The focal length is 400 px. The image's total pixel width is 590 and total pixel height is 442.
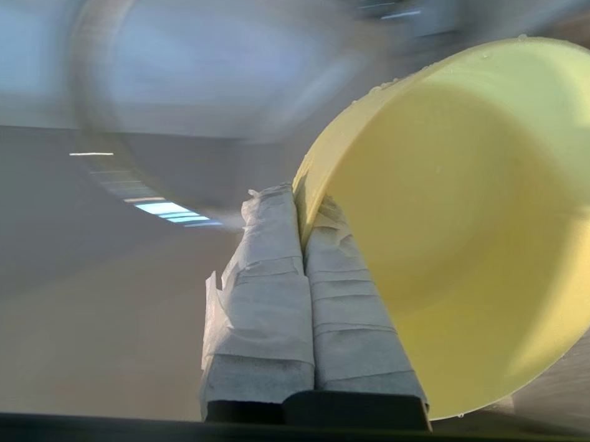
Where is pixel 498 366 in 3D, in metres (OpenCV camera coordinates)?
(0.078, 0.057, 0.164)

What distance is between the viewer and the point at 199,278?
64.0 cm

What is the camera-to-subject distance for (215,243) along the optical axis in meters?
0.667

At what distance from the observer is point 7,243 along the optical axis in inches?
20.83

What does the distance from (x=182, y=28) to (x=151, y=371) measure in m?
0.464

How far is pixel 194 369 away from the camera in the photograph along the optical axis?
0.606 meters

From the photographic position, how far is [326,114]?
0.548m

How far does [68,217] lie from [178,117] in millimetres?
222

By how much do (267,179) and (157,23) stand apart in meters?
0.333

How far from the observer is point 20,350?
20.01 inches

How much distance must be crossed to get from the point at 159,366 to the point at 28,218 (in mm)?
289

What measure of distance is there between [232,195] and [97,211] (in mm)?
222

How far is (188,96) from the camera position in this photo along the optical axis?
1.784ft

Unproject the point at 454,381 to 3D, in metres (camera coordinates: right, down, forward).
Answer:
(0.061, 0.062, 0.162)

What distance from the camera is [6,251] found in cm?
52.7

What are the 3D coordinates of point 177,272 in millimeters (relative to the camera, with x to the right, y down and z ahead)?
(-188, 82, 625)

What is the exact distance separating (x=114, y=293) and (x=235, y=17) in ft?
1.348

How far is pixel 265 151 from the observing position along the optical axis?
27.39 inches
